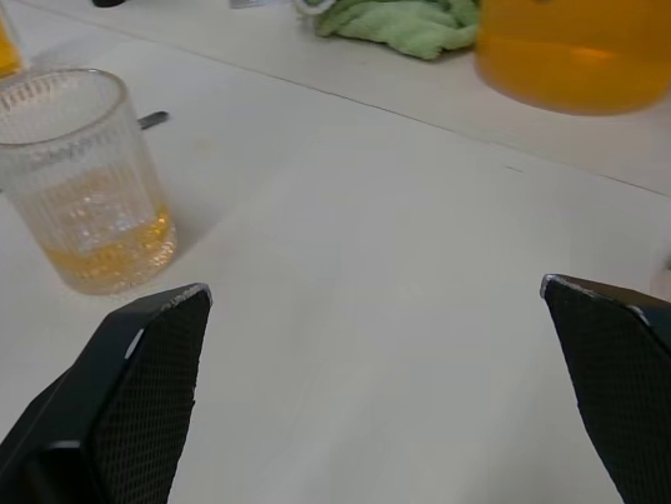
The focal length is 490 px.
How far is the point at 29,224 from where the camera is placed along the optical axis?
0.23 meters

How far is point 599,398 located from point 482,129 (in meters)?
0.31

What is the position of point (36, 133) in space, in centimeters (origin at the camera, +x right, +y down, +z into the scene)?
(-15.0, -6.0, 24.3)

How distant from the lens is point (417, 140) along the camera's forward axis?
0.35 meters

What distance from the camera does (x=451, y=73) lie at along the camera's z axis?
414 millimetres

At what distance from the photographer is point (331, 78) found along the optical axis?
1.370 ft

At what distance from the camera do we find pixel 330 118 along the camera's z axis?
37.5 centimetres

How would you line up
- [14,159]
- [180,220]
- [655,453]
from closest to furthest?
1. [655,453]
2. [14,159]
3. [180,220]

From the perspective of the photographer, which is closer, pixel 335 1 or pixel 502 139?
pixel 502 139

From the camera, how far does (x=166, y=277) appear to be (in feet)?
0.88

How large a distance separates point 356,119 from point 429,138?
0.06 meters

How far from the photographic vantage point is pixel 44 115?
242mm

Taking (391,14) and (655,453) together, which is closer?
(655,453)

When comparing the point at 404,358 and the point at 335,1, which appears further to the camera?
the point at 335,1

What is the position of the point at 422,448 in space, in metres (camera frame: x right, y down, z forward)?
(0.035, 0.079, 0.195)

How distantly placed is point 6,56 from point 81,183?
26.9 cm

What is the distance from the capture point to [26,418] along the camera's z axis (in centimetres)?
6.0

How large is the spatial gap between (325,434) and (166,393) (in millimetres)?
139

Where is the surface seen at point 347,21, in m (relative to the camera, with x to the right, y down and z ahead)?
(0.012, -0.212, 0.452)

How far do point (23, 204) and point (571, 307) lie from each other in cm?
22.5

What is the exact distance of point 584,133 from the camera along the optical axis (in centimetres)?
35.0

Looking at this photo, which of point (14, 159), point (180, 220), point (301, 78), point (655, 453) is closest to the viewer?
point (655, 453)

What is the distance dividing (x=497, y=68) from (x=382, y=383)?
0.28 metres
